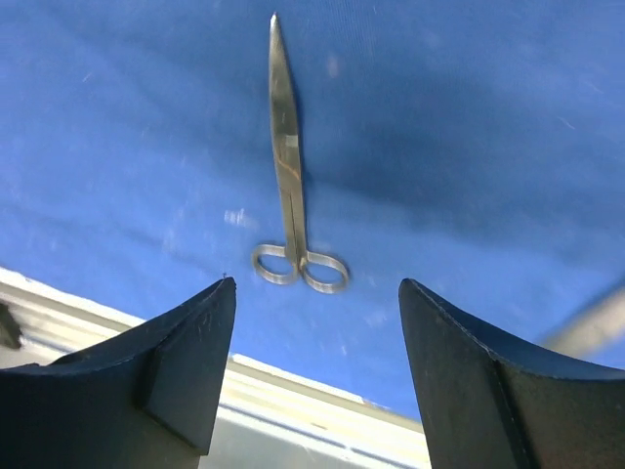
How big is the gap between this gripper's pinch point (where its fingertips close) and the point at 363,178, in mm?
48

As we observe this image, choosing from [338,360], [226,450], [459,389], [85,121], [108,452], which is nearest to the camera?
[108,452]

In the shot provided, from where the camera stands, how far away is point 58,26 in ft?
0.48

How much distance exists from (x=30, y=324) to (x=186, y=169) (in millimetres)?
281

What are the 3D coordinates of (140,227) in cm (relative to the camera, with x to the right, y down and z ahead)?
(-10.1, -0.8, 21.4)

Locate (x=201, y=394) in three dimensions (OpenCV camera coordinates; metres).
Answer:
(-0.033, 0.042, 0.105)

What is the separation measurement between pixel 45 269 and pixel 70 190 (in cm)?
9.8

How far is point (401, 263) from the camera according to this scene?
0.18 meters

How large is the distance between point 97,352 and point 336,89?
0.354 feet

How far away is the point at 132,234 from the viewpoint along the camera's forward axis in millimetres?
220

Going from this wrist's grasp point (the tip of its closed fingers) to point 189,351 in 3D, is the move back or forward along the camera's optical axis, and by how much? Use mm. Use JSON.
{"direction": "back", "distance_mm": 53}

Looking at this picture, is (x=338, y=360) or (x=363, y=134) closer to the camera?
(x=363, y=134)

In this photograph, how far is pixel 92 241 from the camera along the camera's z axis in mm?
234

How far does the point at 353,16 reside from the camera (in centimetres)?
11.8

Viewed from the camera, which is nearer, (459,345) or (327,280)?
(459,345)

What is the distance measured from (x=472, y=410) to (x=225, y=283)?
3.47 inches

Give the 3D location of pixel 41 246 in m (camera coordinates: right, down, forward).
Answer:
(-0.185, 0.004, 0.252)

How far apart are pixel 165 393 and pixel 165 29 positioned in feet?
0.40

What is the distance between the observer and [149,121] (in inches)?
6.50

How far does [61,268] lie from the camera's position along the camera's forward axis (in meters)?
0.26

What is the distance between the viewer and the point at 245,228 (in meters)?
0.20

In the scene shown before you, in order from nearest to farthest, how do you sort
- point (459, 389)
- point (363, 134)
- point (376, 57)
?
point (459, 389) → point (376, 57) → point (363, 134)

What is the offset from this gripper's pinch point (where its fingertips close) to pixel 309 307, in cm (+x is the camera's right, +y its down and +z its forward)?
(-0.5, 2.1, 7.7)

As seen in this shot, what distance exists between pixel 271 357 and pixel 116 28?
0.21 meters

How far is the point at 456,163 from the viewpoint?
0.14m

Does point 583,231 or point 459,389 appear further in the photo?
point 583,231

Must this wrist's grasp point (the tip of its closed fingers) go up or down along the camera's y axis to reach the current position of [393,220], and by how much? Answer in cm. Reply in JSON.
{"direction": "up", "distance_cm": 2.7}
